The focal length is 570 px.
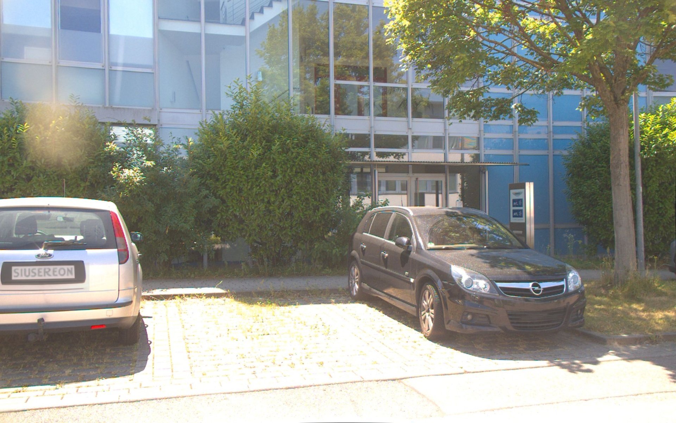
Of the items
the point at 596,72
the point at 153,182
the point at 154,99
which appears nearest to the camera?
the point at 596,72

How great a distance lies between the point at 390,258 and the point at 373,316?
0.83 metres

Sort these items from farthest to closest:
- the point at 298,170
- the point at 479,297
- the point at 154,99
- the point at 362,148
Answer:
the point at 362,148 > the point at 154,99 > the point at 298,170 > the point at 479,297

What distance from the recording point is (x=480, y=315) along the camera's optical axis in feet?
19.2

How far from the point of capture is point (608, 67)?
9.81 metres

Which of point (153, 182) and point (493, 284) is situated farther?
point (153, 182)

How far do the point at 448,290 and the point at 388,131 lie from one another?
1115 cm

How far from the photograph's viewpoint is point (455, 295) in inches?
242

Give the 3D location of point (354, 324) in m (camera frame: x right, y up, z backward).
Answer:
(0.14, -1.44, -7.40)

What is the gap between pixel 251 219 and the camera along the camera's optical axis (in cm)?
1162

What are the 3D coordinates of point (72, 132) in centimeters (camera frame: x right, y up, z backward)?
(-509, 135, -1068)

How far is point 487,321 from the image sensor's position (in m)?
5.94

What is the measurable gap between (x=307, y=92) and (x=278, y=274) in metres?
10.8

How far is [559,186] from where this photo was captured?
1827 cm

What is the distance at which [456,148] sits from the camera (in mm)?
19306

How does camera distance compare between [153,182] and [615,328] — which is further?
[153,182]

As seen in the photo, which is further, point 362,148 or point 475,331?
point 362,148

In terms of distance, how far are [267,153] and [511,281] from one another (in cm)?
680

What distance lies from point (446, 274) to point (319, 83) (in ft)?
63.1

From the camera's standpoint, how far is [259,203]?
11.4 m

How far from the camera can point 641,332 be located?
6.55 m

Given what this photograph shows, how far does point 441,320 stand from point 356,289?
302cm

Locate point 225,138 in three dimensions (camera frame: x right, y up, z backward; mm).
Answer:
(-2425, 1357, -11652)
